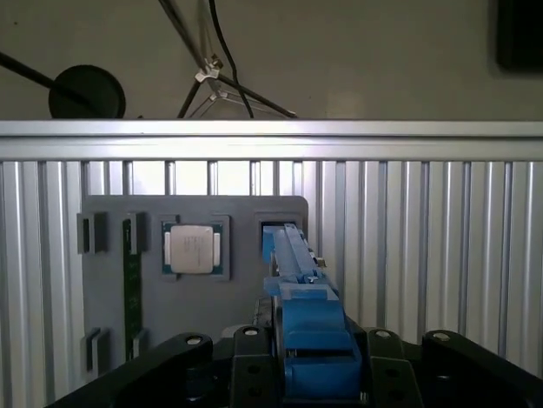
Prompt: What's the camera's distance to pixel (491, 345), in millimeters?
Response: 333 mm

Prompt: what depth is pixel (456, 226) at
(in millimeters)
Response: 333 mm

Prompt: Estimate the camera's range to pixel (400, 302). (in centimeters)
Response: 33.0 cm

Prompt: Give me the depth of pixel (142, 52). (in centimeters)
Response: 115.9 cm

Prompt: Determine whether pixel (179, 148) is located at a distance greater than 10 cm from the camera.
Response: yes

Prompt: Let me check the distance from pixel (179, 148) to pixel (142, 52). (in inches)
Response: 40.1 in

